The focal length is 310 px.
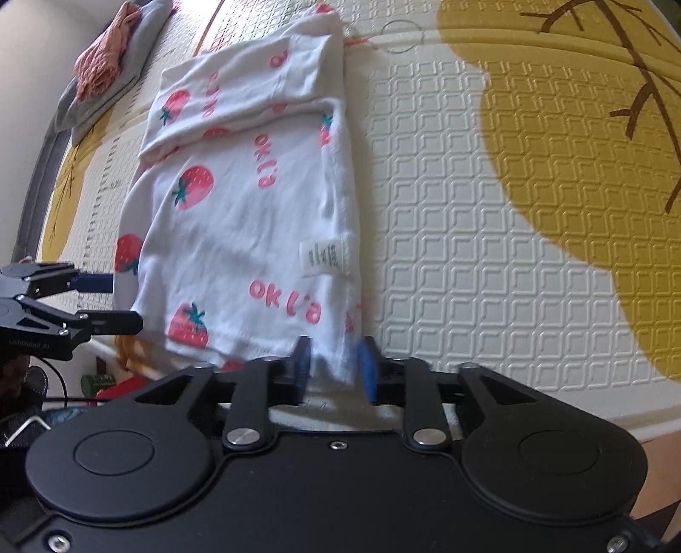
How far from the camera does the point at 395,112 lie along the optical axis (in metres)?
0.199

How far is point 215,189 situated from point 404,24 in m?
0.217

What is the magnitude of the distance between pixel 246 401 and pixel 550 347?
158mm

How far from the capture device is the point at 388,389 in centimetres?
8.9

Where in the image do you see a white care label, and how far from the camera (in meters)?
(325, 257), 0.183 meters

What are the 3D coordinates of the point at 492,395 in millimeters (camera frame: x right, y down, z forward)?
(43, 37, 76)

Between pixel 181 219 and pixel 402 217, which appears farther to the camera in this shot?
pixel 181 219

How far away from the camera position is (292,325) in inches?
7.40

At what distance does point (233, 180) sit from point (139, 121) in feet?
0.779

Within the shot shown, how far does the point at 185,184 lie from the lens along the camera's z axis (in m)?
0.242

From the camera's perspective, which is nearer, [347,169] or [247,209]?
[347,169]

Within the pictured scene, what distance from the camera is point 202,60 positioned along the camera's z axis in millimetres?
244

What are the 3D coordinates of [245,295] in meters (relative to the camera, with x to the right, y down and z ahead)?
(-0.062, 0.021, 0.206)

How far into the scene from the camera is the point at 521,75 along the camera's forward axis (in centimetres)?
17.1

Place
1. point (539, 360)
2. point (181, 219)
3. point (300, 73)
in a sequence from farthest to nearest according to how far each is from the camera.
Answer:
point (181, 219) → point (300, 73) → point (539, 360)

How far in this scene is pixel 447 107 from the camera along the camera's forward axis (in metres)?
0.186

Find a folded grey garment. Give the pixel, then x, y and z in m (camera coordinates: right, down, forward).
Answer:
(106, 98), at (-0.388, -0.279, 0.369)

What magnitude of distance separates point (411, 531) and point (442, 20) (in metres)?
0.313

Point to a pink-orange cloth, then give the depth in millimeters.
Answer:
(104, 59), 315 millimeters

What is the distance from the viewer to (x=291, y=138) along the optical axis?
8.63 inches
